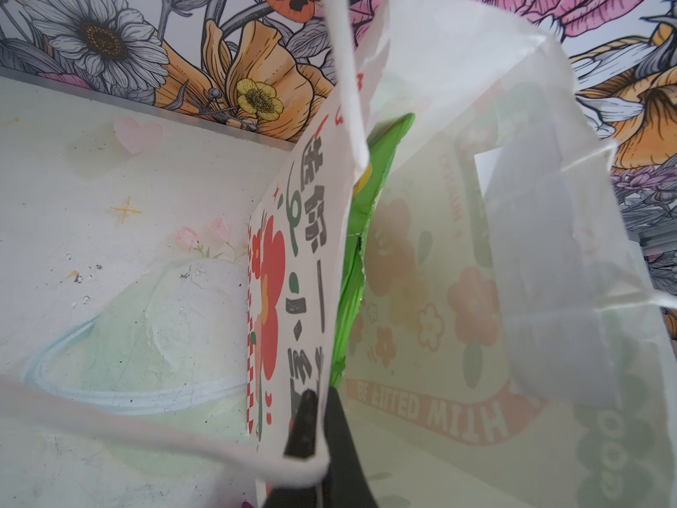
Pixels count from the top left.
Q: Could you work out the distance between point [58, 80] and point [286, 273] (cm)? Leave out the unit.
A: 42.9
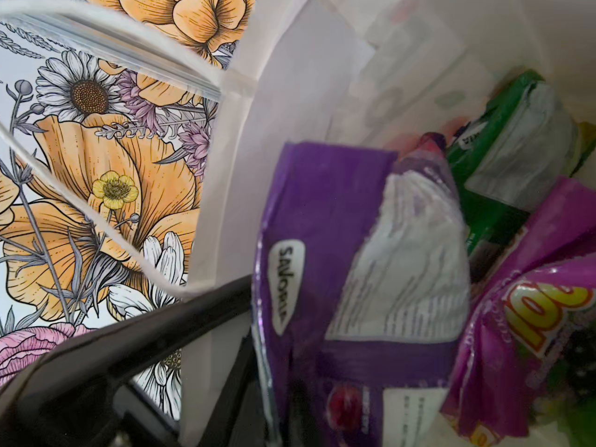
Q: Could you work out the distance between point [124, 148] and point [108, 168] (cm)? Leave out the unit.
A: 4.1
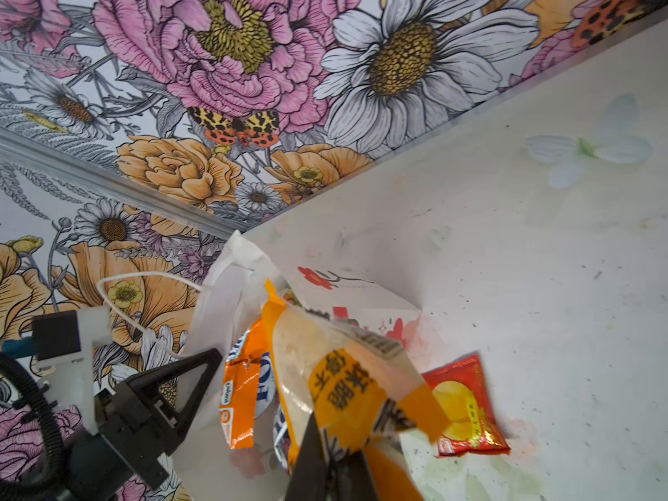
Q: Could you work out the distance between point [51, 107] and the red sachet @ [468, 408] (cm)? Leave out the unit.
A: 78.0
